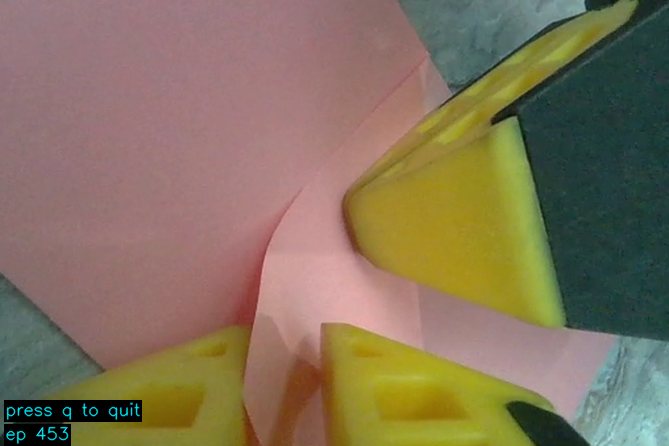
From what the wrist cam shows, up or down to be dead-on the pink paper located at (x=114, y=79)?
up

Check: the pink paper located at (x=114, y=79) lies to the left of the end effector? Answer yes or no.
yes

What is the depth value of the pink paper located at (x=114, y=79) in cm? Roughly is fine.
around 8 centimeters

